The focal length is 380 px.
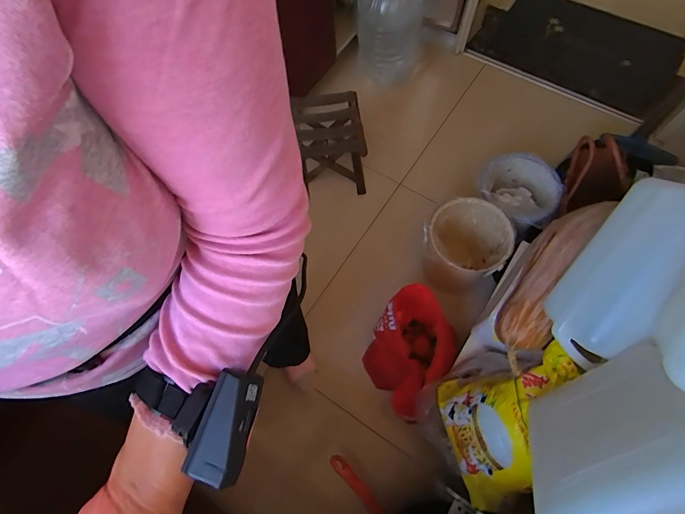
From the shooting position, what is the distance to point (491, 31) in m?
1.72

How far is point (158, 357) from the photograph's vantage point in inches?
10.97

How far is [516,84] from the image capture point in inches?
62.98

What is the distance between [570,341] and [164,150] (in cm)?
73.1

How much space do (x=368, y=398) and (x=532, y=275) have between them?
687 mm

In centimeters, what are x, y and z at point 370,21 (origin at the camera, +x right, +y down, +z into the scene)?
(10.5, -87.6, 139.3)

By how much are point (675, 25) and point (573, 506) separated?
2.48 meters

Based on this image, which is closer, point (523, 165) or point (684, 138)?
point (523, 165)

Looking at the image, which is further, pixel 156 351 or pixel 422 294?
pixel 422 294

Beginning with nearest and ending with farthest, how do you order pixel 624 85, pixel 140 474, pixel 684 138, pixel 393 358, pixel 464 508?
pixel 140 474 < pixel 464 508 < pixel 393 358 < pixel 684 138 < pixel 624 85

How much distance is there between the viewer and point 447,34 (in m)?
1.58

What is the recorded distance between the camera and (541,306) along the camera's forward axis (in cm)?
73.2

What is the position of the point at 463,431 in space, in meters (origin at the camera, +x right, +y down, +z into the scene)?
(0.246, 0.355, 0.764)

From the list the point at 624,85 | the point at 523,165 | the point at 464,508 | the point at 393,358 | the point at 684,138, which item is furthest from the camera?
the point at 624,85

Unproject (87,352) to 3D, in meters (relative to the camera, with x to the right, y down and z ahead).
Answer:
(-0.186, 0.069, 0.274)

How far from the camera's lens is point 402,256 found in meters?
1.39

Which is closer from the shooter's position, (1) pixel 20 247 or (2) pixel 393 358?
(1) pixel 20 247

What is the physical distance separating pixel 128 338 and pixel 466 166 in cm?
171.7

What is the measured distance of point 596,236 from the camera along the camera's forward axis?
0.70m

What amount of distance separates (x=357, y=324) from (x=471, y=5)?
4.353 ft

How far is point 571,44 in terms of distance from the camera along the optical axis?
5.439 feet

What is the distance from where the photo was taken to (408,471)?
1019 millimetres

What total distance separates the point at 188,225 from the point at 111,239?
70 mm
